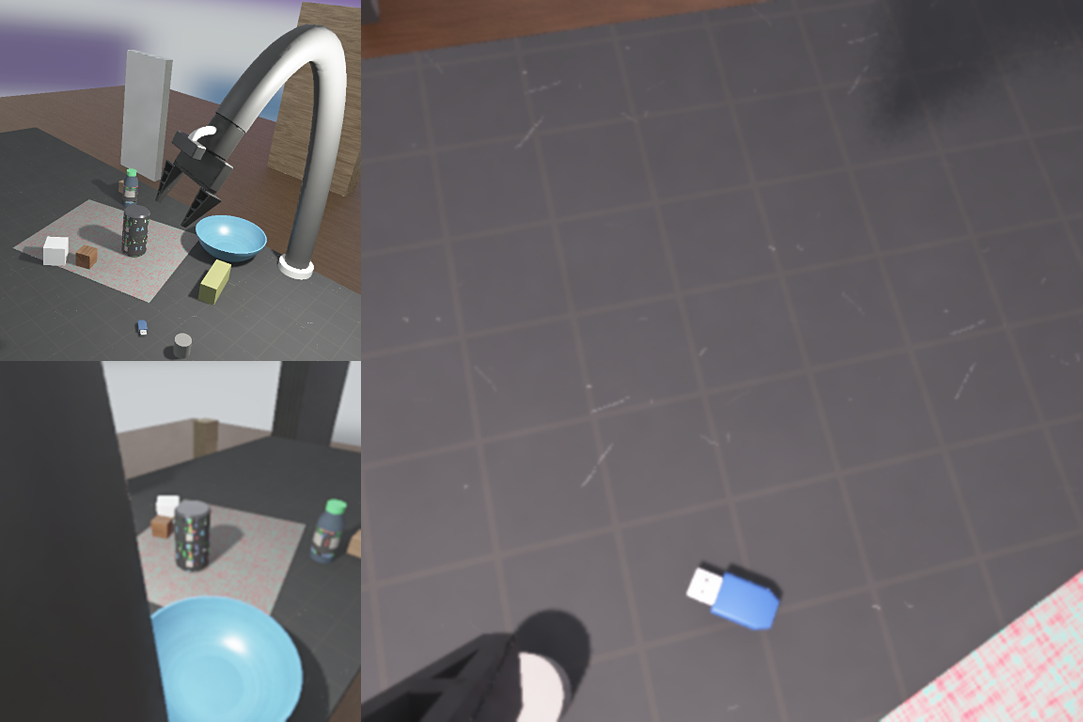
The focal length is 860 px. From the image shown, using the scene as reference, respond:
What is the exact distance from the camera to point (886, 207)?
1.493 ft

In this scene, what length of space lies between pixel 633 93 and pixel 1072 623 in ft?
1.142

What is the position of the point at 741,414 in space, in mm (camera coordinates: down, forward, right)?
(26, 411, 10)

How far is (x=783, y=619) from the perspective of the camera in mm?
380

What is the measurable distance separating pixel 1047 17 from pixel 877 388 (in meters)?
0.263

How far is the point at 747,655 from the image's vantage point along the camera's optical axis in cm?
37.4

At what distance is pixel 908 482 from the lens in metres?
0.405

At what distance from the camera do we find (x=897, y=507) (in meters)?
0.401

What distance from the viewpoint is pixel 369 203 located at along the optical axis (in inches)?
17.23

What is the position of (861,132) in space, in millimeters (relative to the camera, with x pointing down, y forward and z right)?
(-126, 470, 77)

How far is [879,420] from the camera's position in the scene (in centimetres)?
41.5

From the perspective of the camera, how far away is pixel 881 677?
0.374 meters

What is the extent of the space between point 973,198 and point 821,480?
7.06 inches

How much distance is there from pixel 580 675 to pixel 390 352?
0.573 feet

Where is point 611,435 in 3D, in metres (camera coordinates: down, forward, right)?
(0.035, 0.404, -0.052)

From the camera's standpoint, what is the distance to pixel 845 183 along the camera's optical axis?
459mm
